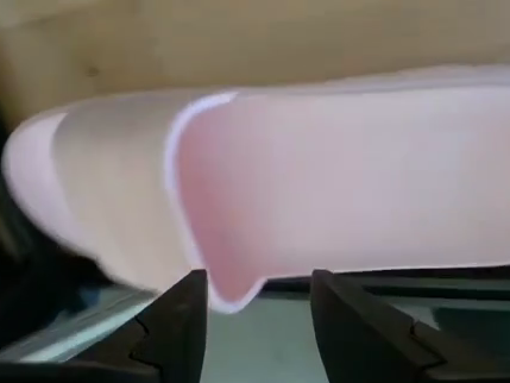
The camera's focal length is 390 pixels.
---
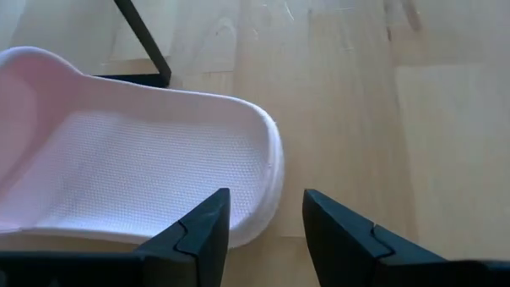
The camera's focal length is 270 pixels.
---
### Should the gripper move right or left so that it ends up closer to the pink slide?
Left.

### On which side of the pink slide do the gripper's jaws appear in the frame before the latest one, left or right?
Left.

